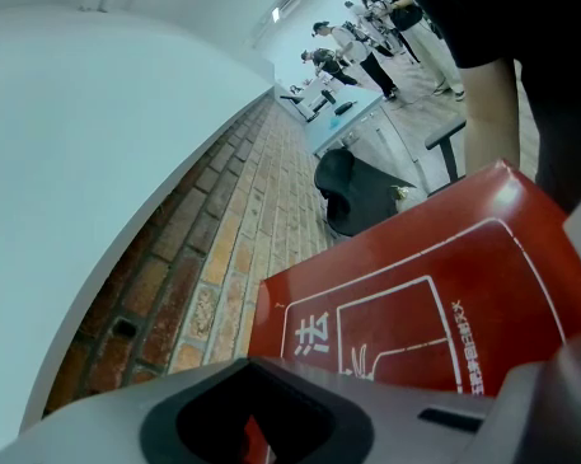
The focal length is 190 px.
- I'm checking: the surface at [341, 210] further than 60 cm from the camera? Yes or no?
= Yes
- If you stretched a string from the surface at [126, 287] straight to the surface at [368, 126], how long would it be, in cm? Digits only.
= 364.3
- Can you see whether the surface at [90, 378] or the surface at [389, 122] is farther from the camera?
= surface at [389, 122]
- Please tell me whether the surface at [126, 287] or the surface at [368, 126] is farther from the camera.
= surface at [368, 126]
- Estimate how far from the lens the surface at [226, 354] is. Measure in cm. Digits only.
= 29.9
